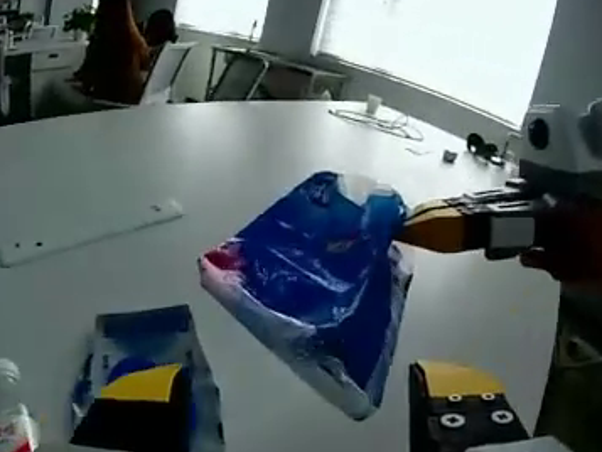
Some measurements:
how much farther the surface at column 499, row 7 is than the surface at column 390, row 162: 27.3 inches
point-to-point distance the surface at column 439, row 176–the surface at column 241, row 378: 35.6 inches
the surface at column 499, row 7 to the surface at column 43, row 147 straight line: 97.4 inches
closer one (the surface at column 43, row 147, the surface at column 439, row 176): The surface at column 43, row 147
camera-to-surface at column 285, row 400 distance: 12.0 inches
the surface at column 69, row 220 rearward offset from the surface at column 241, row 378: 5.2 inches
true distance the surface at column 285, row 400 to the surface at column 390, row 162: 32.8 inches
